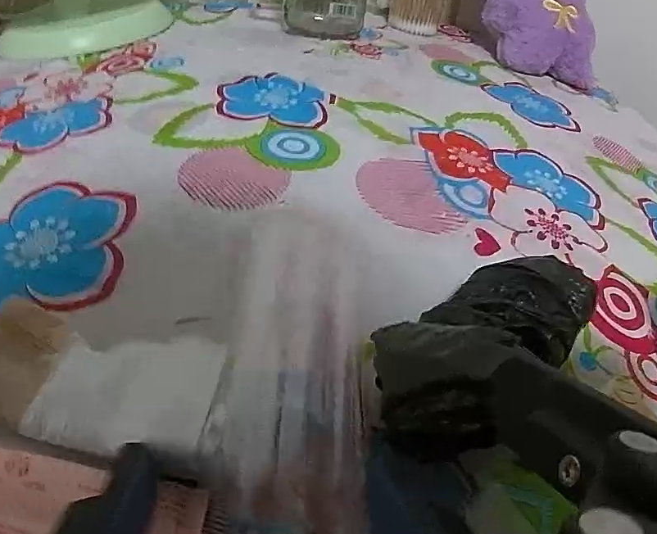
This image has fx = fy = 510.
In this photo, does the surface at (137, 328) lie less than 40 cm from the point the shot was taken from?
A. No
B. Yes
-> B. Yes
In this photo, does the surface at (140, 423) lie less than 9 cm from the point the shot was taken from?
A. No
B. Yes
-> A. No
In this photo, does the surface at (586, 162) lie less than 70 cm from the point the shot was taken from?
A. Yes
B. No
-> A. Yes
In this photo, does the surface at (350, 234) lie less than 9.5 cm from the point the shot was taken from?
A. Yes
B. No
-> B. No
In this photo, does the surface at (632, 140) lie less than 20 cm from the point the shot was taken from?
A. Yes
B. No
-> B. No
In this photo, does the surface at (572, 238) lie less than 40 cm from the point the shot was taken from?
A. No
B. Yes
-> B. Yes
